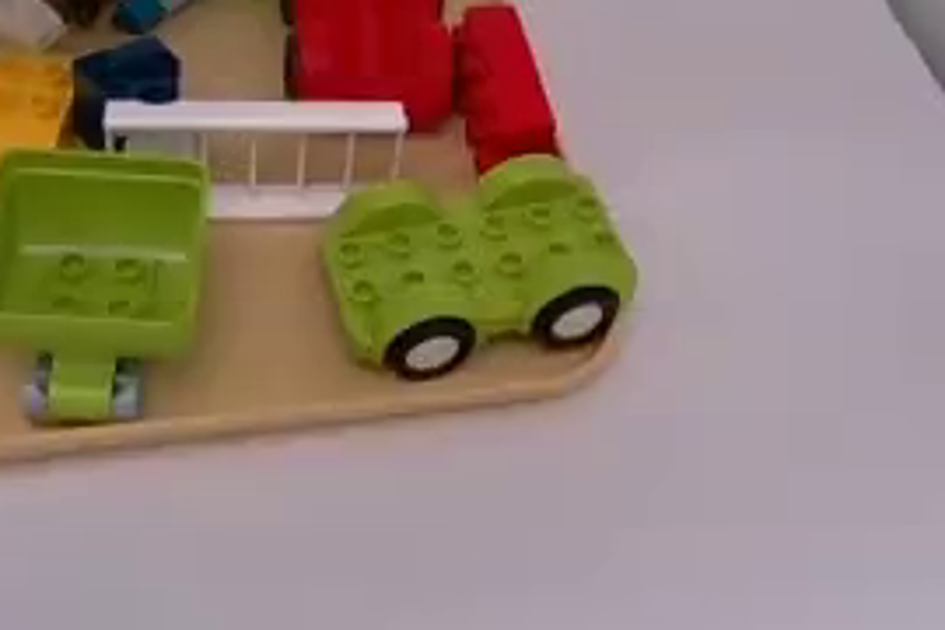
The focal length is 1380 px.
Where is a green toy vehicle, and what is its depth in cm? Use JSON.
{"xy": [432, 278], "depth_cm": 43.0}
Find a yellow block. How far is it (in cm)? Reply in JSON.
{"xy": [19, 113], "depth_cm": 45.7}
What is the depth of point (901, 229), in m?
0.507
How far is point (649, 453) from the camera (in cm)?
42.6
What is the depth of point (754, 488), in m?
0.423
